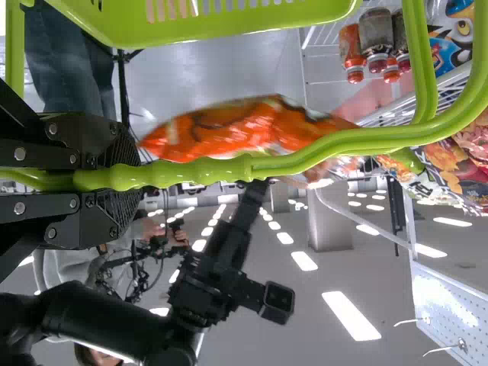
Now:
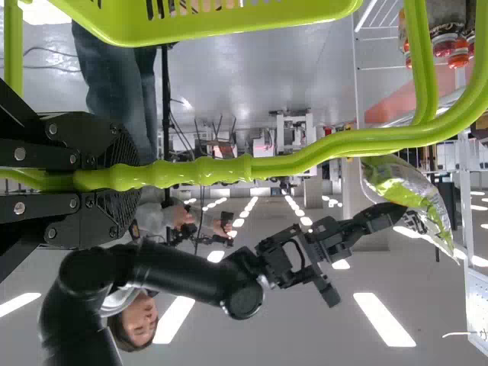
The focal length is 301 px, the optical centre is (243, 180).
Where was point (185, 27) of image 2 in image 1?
moved
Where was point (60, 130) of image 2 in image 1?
on the gripper
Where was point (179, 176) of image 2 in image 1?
moved
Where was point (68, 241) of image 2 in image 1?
on the gripper
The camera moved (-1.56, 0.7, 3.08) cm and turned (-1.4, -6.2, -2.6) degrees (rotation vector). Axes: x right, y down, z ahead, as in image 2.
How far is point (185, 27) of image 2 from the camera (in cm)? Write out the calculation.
In image 1: it moved, so can't triangulate
Depth: about 33.9 cm
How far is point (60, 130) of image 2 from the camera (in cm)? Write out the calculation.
In image 1: it moves with the camera, so can't triangulate
Depth: about 14.8 cm
